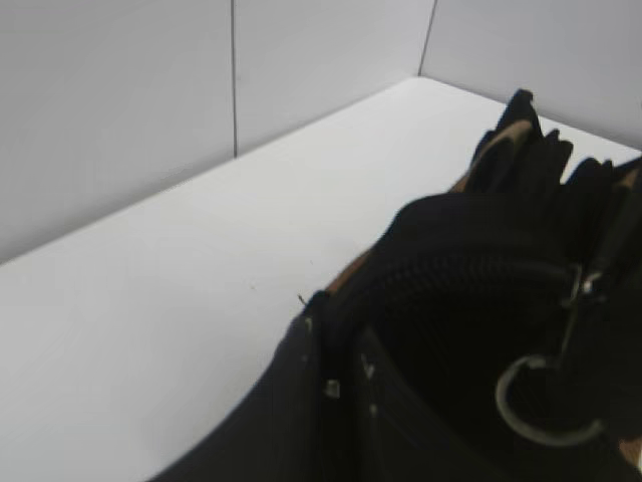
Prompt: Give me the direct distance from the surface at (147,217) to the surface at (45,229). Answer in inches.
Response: Around 3.1 in.

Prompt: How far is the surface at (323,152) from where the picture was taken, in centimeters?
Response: Roughly 56.7 cm.

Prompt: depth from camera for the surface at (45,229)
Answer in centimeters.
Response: The camera is 40.6 cm from the surface at (45,229).

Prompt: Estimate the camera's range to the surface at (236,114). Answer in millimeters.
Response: Somewhere near 535 mm.

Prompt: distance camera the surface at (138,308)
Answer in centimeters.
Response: 34.2 cm from the camera.

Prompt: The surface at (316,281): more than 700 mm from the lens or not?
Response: nope

